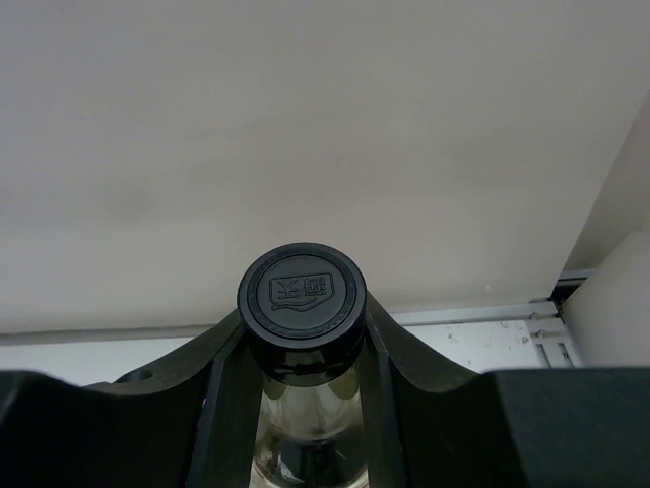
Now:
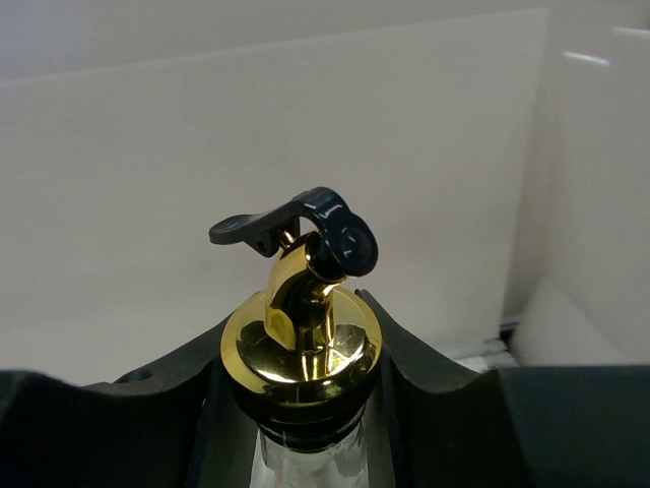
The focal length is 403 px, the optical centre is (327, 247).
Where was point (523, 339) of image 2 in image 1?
[585, 300]
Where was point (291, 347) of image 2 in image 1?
moved
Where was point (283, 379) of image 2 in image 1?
moved
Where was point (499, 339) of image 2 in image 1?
[550, 300]
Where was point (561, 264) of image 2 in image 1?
out of view
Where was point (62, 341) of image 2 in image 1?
[12, 253]
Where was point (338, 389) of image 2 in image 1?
moved
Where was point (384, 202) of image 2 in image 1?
[426, 107]
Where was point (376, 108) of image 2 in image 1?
out of view
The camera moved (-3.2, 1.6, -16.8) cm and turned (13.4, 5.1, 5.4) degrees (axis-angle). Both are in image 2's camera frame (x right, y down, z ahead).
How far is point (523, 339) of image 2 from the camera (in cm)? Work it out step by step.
Same point in image 1: (585, 300)
Lens distortion: small
With the camera's turn undone = (585, 300) rotated by (-13.4, -5.1, -5.4) degrees = (557, 371)
Parallax in x = 557 - 523 = 34 px
Pixels from centre = 557 - 327 = 230 px
Depth = (focal length * move right - pixels from centre * move ahead) / parallax = (403 * (-3.2) - 230 * (-16.8)) / 34 = (-1289.6 - (-3864)) / 34 = 2574.4 / 34 = 75.7 cm
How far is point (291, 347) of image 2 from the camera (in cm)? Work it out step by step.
Same point in image 1: it moved, so can't triangulate
Depth by eye ≈ 8.7 cm
